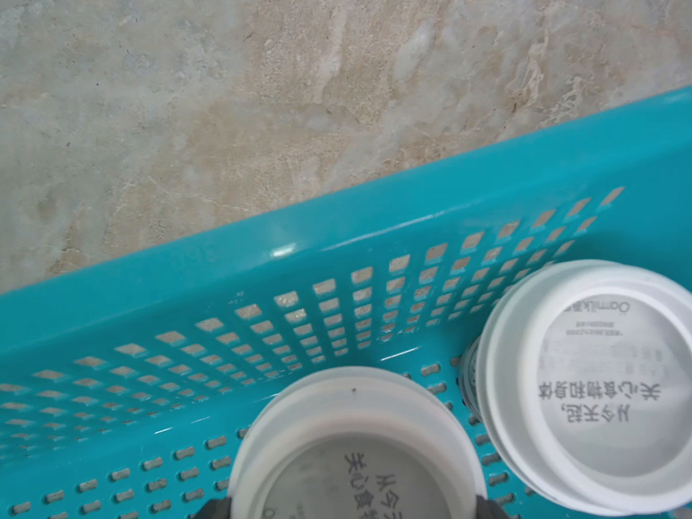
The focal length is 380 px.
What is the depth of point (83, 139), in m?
0.194
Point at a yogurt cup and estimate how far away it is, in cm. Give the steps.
Pixel: (602, 390)
Endpoints: (540, 493), (678, 284)
Size in the image = sqrt((678 - 540)**2 + (493 - 284)**2) = 250 px
Physical size ~ 6.8 cm
Depth = focal length * physical size / size in the image = 380 * 6.8 / 250 = 10.3 cm
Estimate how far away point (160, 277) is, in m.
0.084
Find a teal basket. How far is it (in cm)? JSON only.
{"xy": [39, 421], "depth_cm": 13.1}
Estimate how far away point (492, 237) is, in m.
0.109
